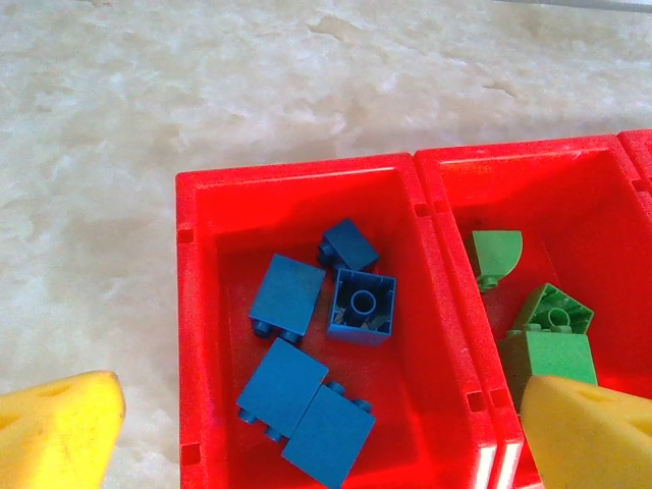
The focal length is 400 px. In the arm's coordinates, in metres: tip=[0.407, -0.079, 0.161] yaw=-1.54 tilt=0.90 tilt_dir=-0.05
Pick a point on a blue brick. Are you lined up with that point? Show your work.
Blue brick: pixel (281, 387)
Going straight down, the gripper lands at: (297, 416)
Error right in the picture ~ -0.009 m
Error up in the picture ~ 0.013 m
Picture right, in the arm's axes = (cos(yaw), sin(yaw)) = (cos(-1.54), sin(-1.54)) = (0.031, -1.000)
Picture up, in the arm's axes = (-sin(yaw), cos(yaw)) = (1.000, 0.031)
Move = error right * picture right + error up * picture up = -0.009 * (0.031, -1.000) + 0.013 * (1.000, 0.031) = (0.013, 0.009) m
New position = tip + move = (0.407, -0.079) + (0.013, 0.009) = (0.420, -0.070) m
Distance to move = sqrt(0.013**2 + 0.009**2) = 0.016 m
Lined up (within 0.02 m)? 0.016 < 0.02, so yes
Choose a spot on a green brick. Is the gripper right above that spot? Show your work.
Green brick: pixel (528, 354)
Going straight down, the gripper lands at: (297, 416)
Error right in the picture ~ 0.109 m
Error up in the picture ~ 0.027 m
Picture right, in the arm's axes = (cos(yaw), sin(yaw)) = (cos(-1.54), sin(-1.54)) = (0.031, -1.000)
Picture up, in the arm's axes = (-sin(yaw), cos(yaw)) = (1.000, 0.031)
Move = error right * picture right + error up * picture up = 0.109 * (0.031, -1.000) + 0.027 * (1.000, 0.031) = (0.030, -0.108) m
New position = tip + move = (0.407, -0.079) + (0.030, -0.108) = (0.437, -0.187) m
Distance to move = sqrt(0.030**2 + (-0.108)**2) = 0.112 m
Lined up (within 0.02 m)? 0.112 >= 0.02, so no
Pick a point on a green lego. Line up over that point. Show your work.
Green lego: pixel (494, 252)
Going straight down, the gripper lands at: (297, 416)
Error right in the picture ~ 0.114 m
Error up in the picture ~ 0.091 m
Picture right, in the arm's axes = (cos(yaw), sin(yaw)) = (cos(-1.54), sin(-1.54)) = (0.031, -1.000)
Picture up, in the arm's axes = (-sin(yaw), cos(yaw)) = (1.000, 0.031)
Move = error right * picture right + error up * picture up = 0.114 * (0.031, -1.000) + 0.091 * (1.000, 0.031) = (0.095, -0.111) m
New position = tip + move = (0.407, -0.079) + (0.095, -0.111) = (0.502, -0.190) m
Distance to move = sqrt(0.095**2 + (-0.111)**2) = 0.146 m
Already lined up (within 0.02 m)? 0.146 >= 0.02, so no
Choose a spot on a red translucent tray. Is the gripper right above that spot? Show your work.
Red translucent tray: pixel (576, 194)
Going straight down, the gripper lands at: (297, 416)
Error right in the picture ~ 0.164 m
Error up in the picture ~ 0.124 m
Picture right, in the arm's axes = (cos(yaw), sin(yaw)) = (cos(-1.54), sin(-1.54)) = (0.031, -1.000)
Picture up, in the arm's axes = (-sin(yaw), cos(yaw)) = (1.000, 0.031)
Move = error right * picture right + error up * picture up = 0.164 * (0.031, -1.000) + 0.124 * (1.000, 0.031) = (0.129, -0.160) m
New position = tip + move = (0.407, -0.079) + (0.129, -0.160) = (0.536, -0.239) m
Distance to move = sqrt(0.129**2 + (-0.160)**2) = 0.206 m
Lined up (within 0.02 m)? 0.206 >= 0.02, so no
